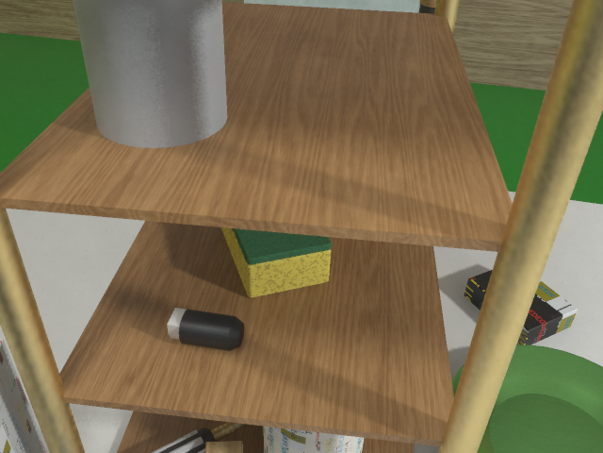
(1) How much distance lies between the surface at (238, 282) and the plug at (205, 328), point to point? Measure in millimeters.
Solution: 70mm
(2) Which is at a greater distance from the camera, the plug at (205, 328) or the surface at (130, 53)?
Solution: The plug at (205, 328)
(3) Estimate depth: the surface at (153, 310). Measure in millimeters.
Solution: 400mm
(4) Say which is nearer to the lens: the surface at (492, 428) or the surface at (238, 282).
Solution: The surface at (238, 282)
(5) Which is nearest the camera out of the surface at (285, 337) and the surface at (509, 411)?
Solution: The surface at (285, 337)
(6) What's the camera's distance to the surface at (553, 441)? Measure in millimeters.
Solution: 492mm
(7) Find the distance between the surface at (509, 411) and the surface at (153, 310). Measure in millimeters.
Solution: 328mm
